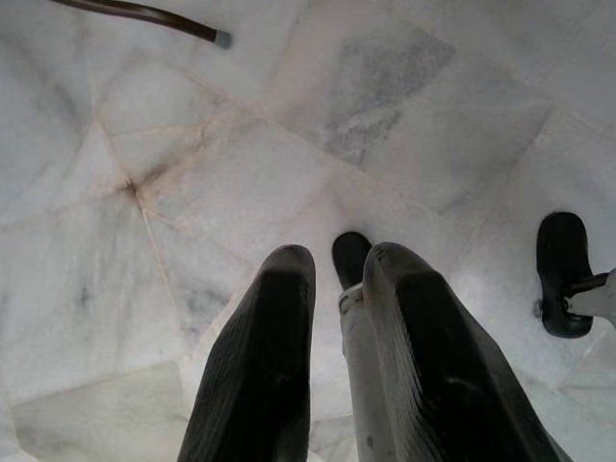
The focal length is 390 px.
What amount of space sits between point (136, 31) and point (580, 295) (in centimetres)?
86.0

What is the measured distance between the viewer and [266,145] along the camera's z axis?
0.68 m

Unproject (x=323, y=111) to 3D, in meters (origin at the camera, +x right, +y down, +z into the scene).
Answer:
(0.021, -0.204, 0.669)

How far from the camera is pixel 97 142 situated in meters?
0.71

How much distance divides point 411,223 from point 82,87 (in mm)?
643

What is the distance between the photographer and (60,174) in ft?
2.37

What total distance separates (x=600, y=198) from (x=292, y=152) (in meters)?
0.51

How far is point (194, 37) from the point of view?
686 millimetres

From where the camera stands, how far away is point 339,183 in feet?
2.19

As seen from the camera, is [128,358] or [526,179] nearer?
[526,179]

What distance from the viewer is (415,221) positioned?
0.66 meters

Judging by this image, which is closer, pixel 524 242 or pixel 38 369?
pixel 524 242

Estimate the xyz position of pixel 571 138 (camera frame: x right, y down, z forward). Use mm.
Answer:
(422, -150, 632)

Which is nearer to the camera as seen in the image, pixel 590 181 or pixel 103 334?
pixel 590 181

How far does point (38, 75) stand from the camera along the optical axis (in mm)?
723

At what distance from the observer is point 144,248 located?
70.8 centimetres

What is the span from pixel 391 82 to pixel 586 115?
0.32 metres

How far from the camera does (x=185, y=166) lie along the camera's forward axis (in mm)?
695

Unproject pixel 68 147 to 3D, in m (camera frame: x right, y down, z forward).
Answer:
(-0.449, -0.153, 0.718)

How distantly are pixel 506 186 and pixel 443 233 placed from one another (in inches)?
5.07

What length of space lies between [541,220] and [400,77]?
1.090 ft
